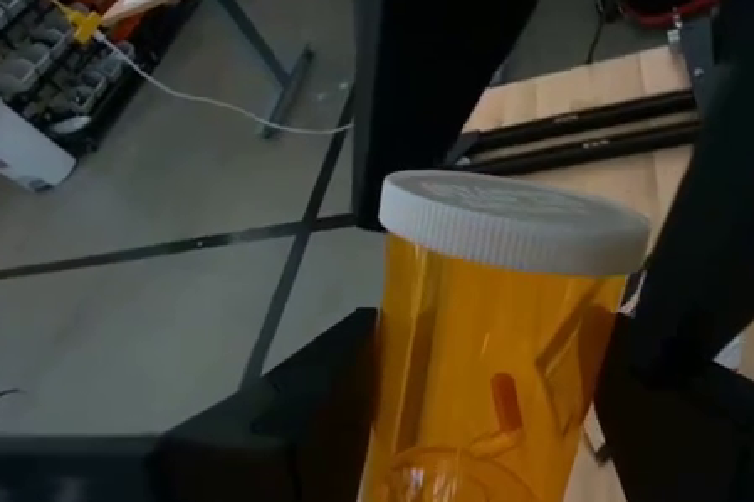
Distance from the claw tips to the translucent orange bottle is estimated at 28 mm.
